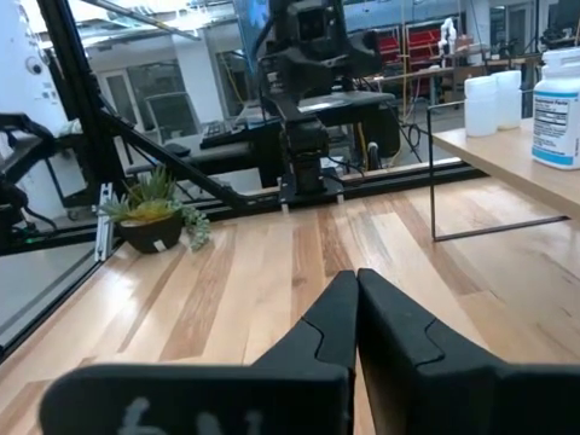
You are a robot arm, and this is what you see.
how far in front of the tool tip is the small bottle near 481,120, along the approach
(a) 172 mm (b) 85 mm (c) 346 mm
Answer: c
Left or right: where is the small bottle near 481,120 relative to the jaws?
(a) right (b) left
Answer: a
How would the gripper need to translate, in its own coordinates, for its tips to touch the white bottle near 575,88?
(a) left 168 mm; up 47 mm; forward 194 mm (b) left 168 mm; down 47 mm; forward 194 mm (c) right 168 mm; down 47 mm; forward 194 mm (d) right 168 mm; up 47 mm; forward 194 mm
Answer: d
